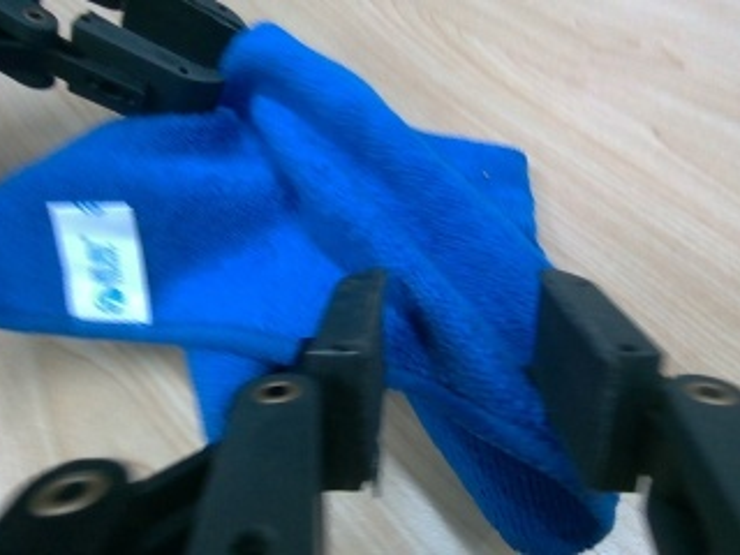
Question: What's the overall length of the small white label at (95,237)? (Unit: centimeters)
Answer: 3.7 centimeters

Question: How far does the blue cloth at (287,190) lie from the point of view of this shot? (Unit: centimeters)
Answer: 16.9 centimeters

